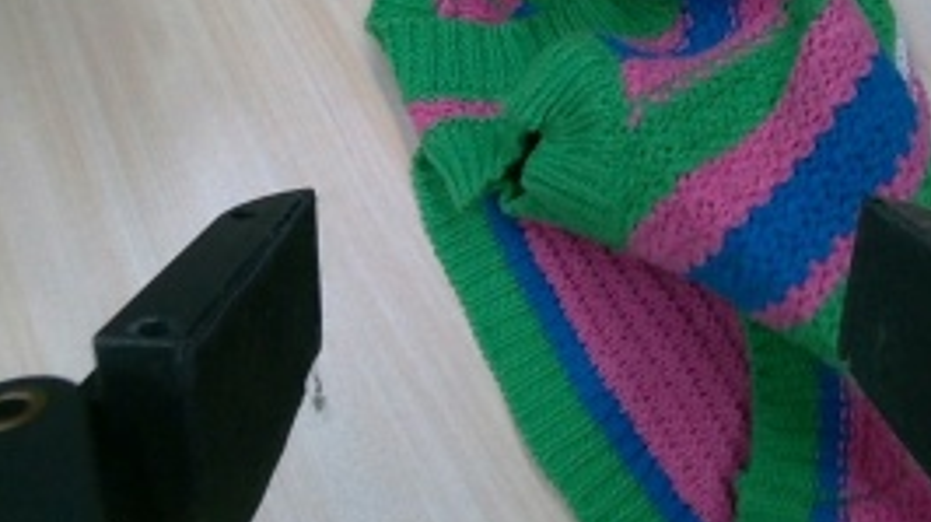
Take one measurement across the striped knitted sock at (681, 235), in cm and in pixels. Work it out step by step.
Real size: about 11.3 cm
Endpoints: (470, 314), (930, 144)
Size in pixels = sqrt((930 - 470)^2 + (314 - 144)^2) = 490 px
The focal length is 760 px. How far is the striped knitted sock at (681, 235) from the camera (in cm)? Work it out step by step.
Distance from the camera = focal length * real size / size in pixels = 760 * 11.3 / 490 = 17.5 cm
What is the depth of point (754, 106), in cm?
15.1
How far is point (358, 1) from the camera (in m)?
0.229
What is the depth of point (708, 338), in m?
0.184
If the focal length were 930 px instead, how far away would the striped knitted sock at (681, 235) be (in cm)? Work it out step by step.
Distance from the camera = focal length * real size / size in pixels = 930 * 11.3 / 490 = 21.4 cm
